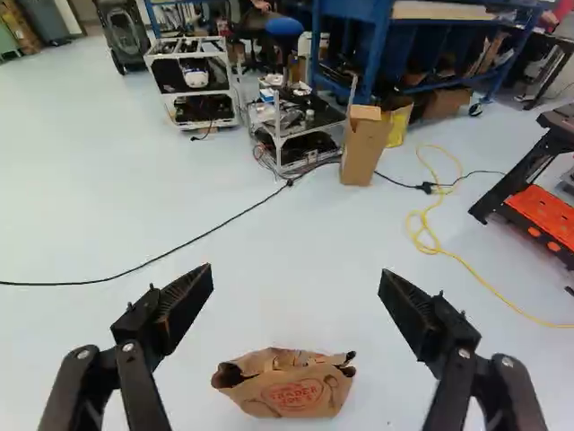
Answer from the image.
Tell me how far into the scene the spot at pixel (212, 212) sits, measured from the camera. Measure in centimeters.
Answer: 128.2 cm
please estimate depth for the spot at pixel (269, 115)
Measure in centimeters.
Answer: 133.7 cm
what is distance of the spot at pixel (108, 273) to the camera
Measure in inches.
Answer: 39.9 in
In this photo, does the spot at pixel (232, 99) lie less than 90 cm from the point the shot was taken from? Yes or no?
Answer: no
